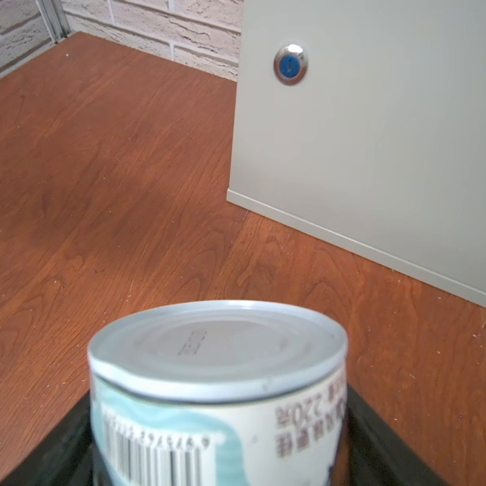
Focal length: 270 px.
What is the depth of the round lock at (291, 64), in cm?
19.6
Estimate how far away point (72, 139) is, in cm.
41.9
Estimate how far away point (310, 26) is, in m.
0.18
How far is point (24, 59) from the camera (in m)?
0.60
